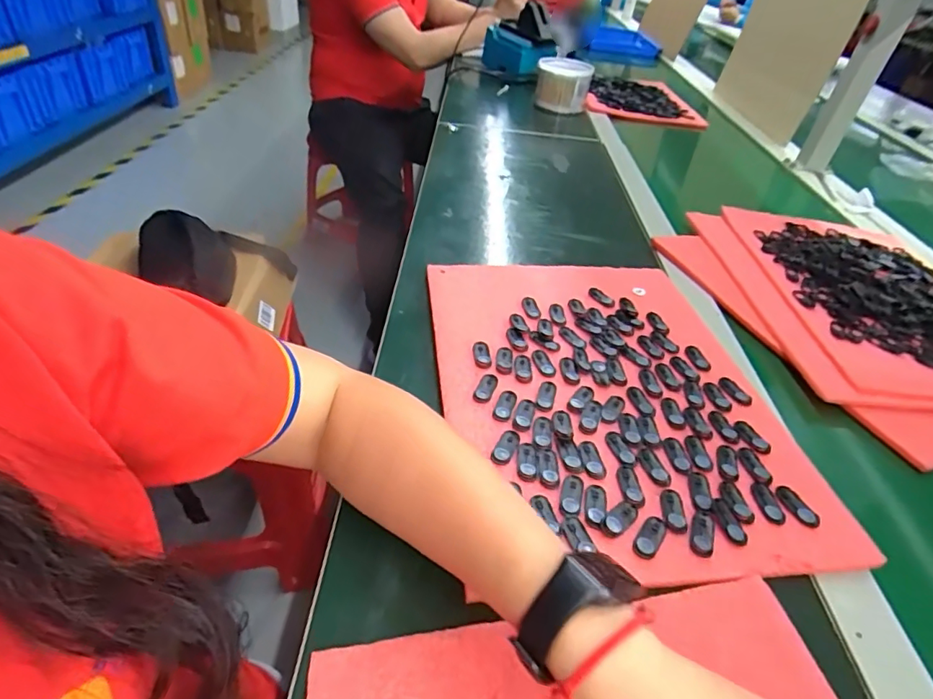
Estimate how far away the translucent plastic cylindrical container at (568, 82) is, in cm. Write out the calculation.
Endpoints: (537, 71), (594, 71)
Physical size ≈ 11.8 cm
Size in the image = 594 - 537 = 57 px
Focal length ≈ 520 px
Distance = focal length × physical size / size in the image = 520 × 11.8 / 57 = 107.6 cm
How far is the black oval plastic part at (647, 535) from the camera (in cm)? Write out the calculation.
Endpoints: (660, 518), (640, 557)
Physical size ≈ 2.7 cm
Size in the image = √((660 - 640)² + (557 - 518)²) = 44 px
Distance = focal length × physical size / size in the image = 520 × 2.7 / 44 = 31.9 cm
